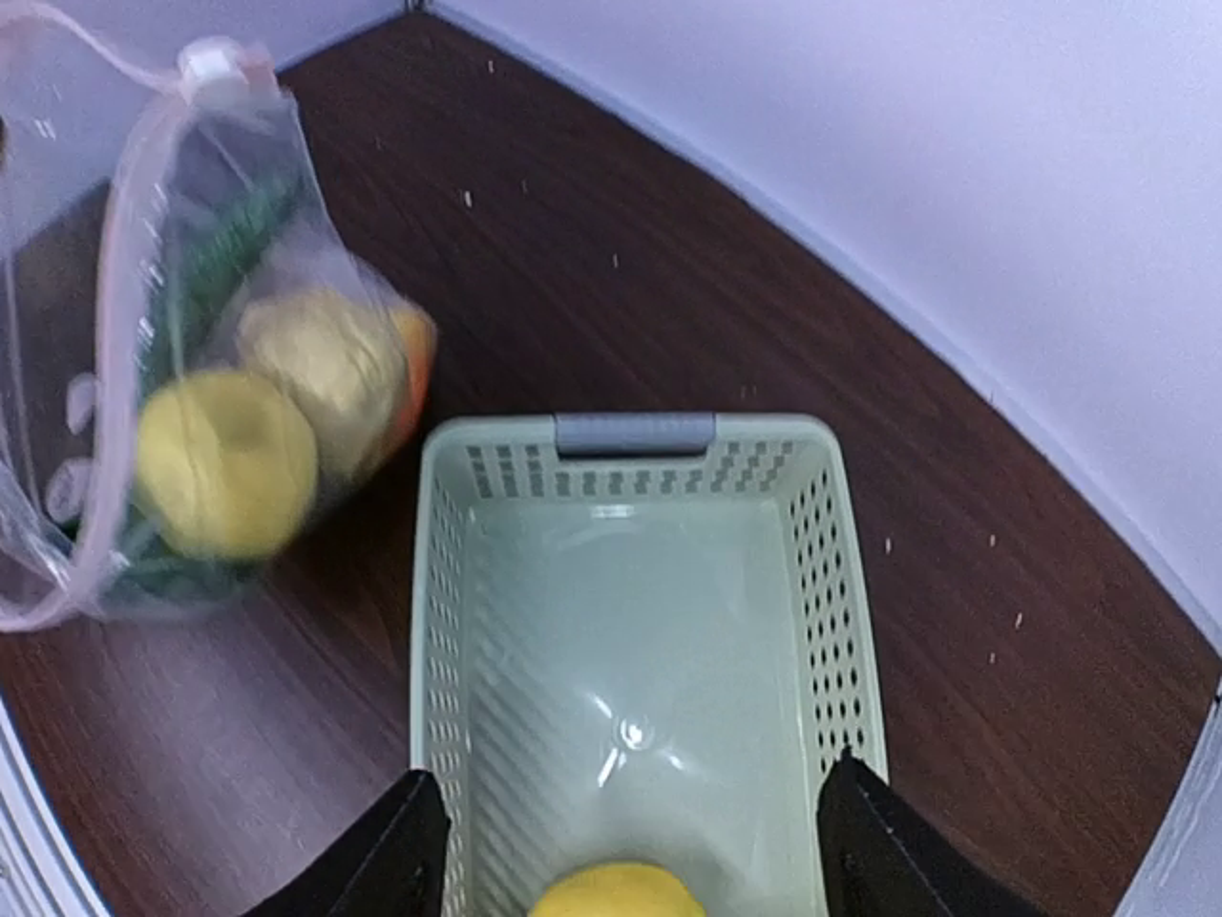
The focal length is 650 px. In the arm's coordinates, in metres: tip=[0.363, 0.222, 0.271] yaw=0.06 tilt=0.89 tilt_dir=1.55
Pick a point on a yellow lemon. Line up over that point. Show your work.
Yellow lemon: at (613, 889)
Going straight down, the gripper lands at: (589, 776)
Gap right in the image ≈ 0.010 m
Gap up in the image ≈ -0.056 m
Image right, in the arm's axes = (cos(yaw), sin(yaw)) = (cos(0.06), sin(0.06)) = (0.998, 0.060)
Image up, in the arm's axes = (-sin(yaw), cos(yaw)) = (-0.060, 0.998)
Move = gap right × image right + gap up × image up = 0.010 × (0.998, 0.060) + (-0.056) × (-0.060, 0.998) = (0.013, -0.055) m
Goal = tip + move = (0.363, 0.222) + (0.013, -0.055) = (0.376, 0.167) m
Distance to move = √(0.013² + (-0.055)²) = 0.057 m
Lined up already (within 0.02 m)? 0.057 ≥ 0.02, so no
